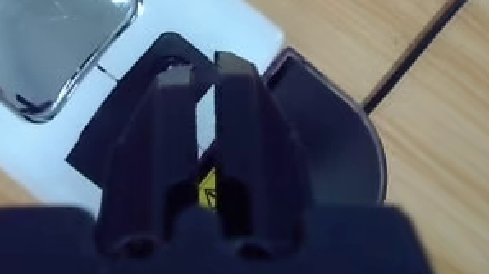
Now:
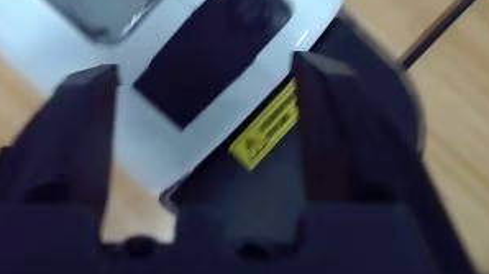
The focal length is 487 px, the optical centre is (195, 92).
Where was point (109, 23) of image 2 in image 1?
[39, 101]
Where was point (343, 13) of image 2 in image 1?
[294, 53]
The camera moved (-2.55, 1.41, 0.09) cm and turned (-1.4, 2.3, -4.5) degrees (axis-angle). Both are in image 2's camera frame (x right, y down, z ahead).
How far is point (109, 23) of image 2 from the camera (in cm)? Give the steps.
Same point in image 1: (39, 101)
Lens distortion: small
Corrected for the turn = (39, 101) rotated by (1.4, -2.3, 4.5) degrees = (17, 76)
Parallax in x = 17 - 109 = -92 px
Pixels from centre = 17 - 195 = -178 px
Depth = (focal length * move right - pixels from centre * move ahead) / parallax = (487 * (-2.55) - (-178) * 0.09) / (-92) = (-1241.85 - (-16.02)) / (-92) = -1225.83 / (-92) = 13.3 cm
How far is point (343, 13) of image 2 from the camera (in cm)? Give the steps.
Same point in image 1: (294, 53)
Lens distortion: small
Corrected for the turn = (294, 53) rotated by (1.4, -2.3, 4.5) degrees = (277, 48)
Parallax in x = 277 - 343 = -66 px
Pixels from centre = 277 - 195 = 82 px
Depth = (focal length * move right - pixels from centre * move ahead) / parallax = (487 * (-2.55) - 82 * 0.09) / (-66) = (-1241.85 - 7.38) / (-66) = -1249.23 / (-66) = 18.9 cm
